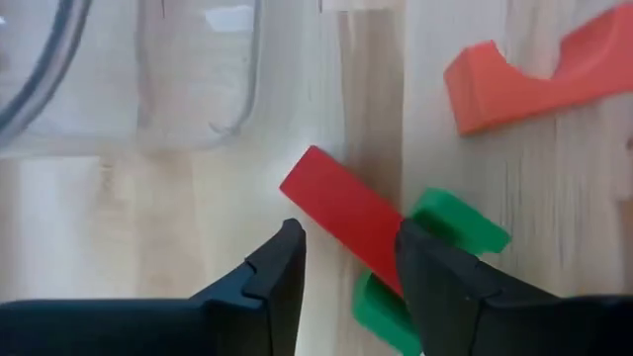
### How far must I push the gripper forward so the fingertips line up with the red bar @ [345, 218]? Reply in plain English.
Looking down the gripper's axis, the fingertips are behind the red bar @ [345, 218] by 0.6 inches.

